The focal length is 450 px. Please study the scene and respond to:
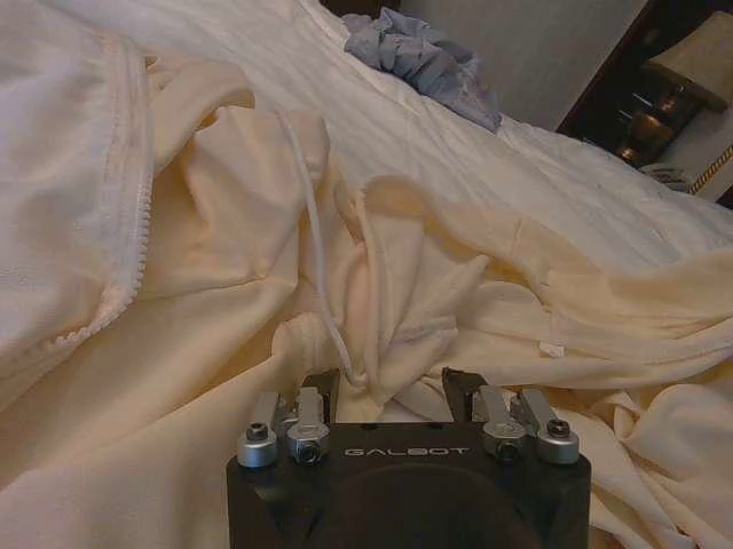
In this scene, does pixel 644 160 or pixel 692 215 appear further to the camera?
pixel 644 160

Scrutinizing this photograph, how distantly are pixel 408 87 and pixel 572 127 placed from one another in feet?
9.79

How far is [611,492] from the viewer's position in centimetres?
20.9

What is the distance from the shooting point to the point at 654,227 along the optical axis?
3.042 ft

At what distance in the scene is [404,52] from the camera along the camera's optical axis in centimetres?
94.6

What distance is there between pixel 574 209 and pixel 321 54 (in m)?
0.50

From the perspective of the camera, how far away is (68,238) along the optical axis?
0.17m

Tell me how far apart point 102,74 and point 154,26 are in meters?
0.29

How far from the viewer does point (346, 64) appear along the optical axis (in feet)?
2.66

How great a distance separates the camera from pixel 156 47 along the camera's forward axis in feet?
1.41

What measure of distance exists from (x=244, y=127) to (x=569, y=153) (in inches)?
54.11

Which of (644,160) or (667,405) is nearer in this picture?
(667,405)

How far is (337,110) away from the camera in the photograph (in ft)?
1.81

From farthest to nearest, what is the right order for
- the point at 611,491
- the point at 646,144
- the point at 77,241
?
1. the point at 646,144
2. the point at 611,491
3. the point at 77,241

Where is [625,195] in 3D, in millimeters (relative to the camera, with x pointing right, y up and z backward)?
(628, 209, -1097)

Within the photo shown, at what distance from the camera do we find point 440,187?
52.2 centimetres

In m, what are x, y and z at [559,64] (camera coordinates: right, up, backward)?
(1.405, 1.596, -3.306)
